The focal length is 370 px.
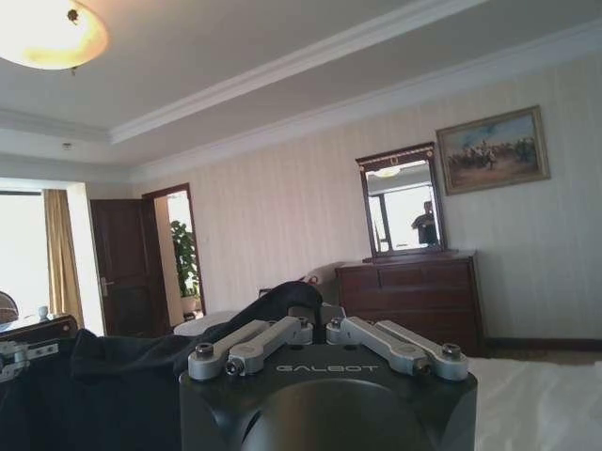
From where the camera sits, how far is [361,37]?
2.538 m

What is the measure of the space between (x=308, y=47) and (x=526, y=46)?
5.701ft

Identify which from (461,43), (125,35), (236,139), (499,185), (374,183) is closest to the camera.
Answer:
(125,35)

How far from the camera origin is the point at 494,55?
2987 millimetres

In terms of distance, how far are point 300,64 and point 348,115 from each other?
1012 millimetres

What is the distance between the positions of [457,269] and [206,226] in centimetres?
298.4

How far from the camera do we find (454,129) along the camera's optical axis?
3.189 m

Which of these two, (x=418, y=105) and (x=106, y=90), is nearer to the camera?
(x=106, y=90)

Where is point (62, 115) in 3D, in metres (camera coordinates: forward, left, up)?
(3.258, 2.088, 1.016)

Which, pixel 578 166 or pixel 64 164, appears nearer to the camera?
pixel 578 166

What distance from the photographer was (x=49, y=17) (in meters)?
1.410

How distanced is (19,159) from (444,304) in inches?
174.83

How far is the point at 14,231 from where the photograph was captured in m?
4.407

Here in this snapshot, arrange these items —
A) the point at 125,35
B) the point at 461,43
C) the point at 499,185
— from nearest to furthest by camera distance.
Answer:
the point at 125,35, the point at 461,43, the point at 499,185

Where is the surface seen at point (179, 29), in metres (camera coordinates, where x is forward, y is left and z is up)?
(2.252, 0.724, 1.229)

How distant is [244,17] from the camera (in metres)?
2.227

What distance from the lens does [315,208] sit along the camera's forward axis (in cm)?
387.5

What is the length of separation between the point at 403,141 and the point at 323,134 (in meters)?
0.834

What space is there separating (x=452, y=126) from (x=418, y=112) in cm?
33.8

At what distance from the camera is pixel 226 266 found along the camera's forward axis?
14.711 ft

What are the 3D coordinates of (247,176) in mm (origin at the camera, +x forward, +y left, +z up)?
(4276, 565, 609)

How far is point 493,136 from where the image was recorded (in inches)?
120.12
